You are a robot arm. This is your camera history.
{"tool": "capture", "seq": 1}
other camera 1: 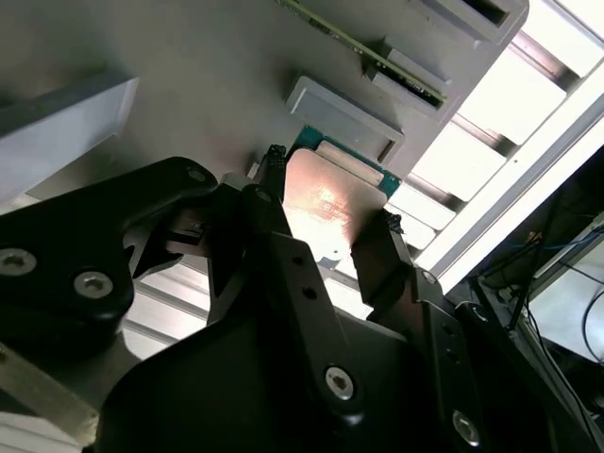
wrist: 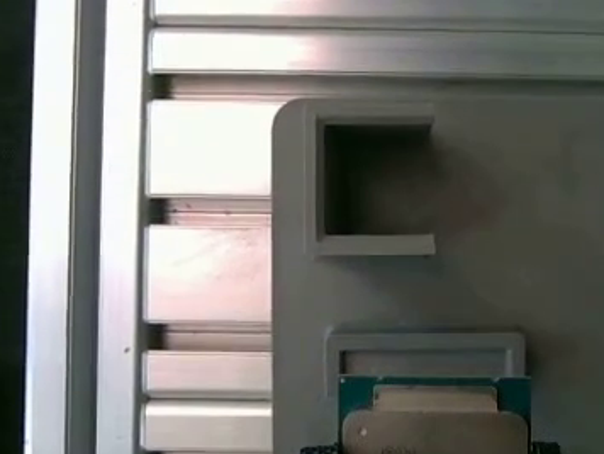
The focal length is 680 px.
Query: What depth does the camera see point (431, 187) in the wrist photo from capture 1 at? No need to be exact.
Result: Roughly 206mm
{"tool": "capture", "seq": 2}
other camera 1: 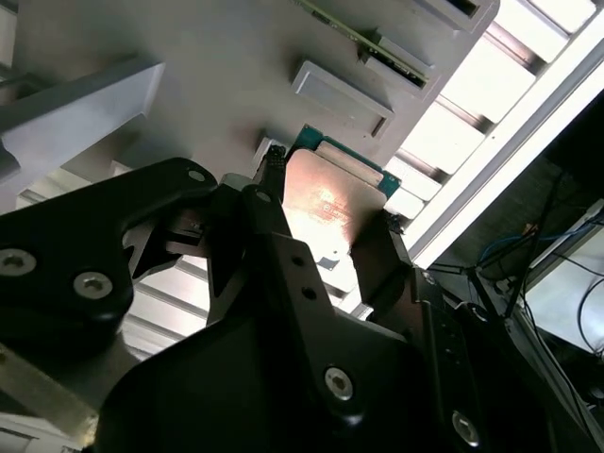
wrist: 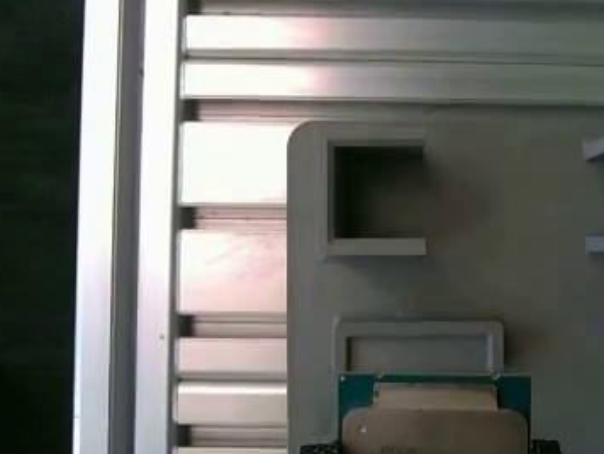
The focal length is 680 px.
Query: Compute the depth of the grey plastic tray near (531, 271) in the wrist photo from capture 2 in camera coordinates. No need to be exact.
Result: Roughly 235mm
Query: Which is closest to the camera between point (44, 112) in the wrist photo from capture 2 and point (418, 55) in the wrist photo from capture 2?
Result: Point (418, 55) in the wrist photo from capture 2
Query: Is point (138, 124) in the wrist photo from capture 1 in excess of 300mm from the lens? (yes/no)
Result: No
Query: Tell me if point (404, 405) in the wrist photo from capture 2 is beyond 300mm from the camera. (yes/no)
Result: No
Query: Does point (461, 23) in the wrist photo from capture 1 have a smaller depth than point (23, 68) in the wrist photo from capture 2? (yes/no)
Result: Yes
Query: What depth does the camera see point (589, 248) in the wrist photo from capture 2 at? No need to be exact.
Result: Roughly 228mm
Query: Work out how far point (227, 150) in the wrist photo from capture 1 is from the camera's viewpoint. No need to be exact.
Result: Roughly 220mm
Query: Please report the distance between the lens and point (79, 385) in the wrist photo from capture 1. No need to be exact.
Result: Roughly 227mm
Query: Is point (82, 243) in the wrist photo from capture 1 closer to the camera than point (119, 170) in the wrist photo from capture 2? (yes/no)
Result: Yes
